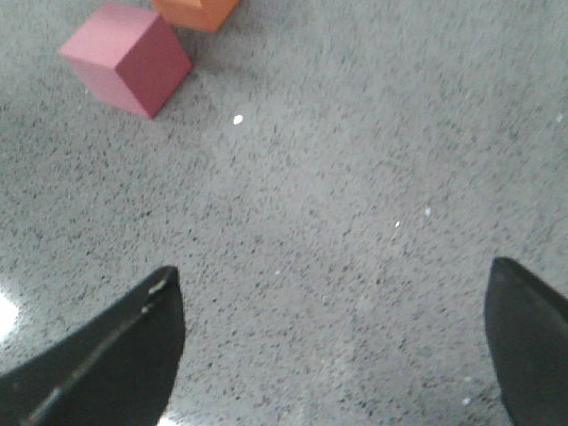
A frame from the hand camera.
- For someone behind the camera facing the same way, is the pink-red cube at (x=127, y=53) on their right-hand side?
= no
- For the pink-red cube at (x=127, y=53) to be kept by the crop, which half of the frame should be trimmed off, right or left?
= right
